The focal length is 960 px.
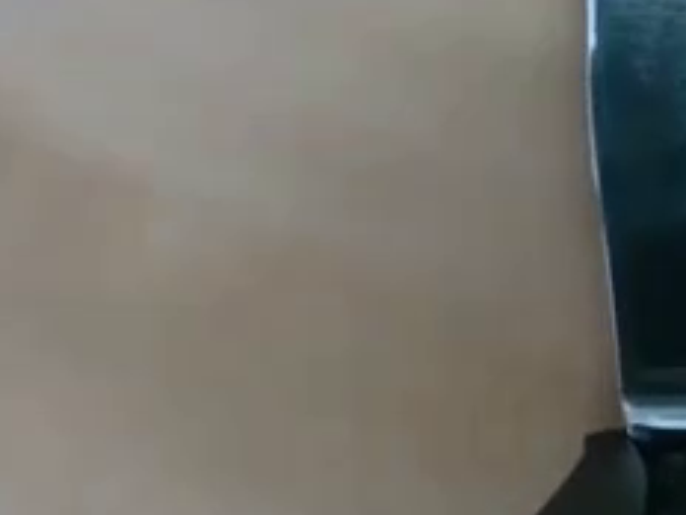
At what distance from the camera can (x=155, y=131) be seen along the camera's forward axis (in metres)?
0.102

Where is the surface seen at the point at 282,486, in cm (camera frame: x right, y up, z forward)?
(-0.6, -2.5, 10.6)

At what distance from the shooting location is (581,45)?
9.0cm

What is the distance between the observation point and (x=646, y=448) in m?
0.093

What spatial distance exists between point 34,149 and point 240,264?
0.074 ft

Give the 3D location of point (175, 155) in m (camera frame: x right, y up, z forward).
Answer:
(-0.015, 0.010, 0.102)

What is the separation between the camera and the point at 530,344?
0.097 metres

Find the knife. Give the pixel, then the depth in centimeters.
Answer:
(675,128), 8.6 centimeters

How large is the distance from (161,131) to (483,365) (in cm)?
3.9

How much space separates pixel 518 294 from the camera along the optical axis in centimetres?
9.7

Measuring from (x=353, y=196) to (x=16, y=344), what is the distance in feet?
0.126

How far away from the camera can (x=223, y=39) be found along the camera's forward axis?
0.099m

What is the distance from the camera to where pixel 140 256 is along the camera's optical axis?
0.104m

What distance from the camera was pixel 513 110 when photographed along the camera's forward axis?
94 millimetres

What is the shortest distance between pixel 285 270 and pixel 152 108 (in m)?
0.020

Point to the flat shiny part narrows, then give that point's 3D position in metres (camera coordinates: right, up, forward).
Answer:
(669,451), at (0.033, -0.020, 0.093)
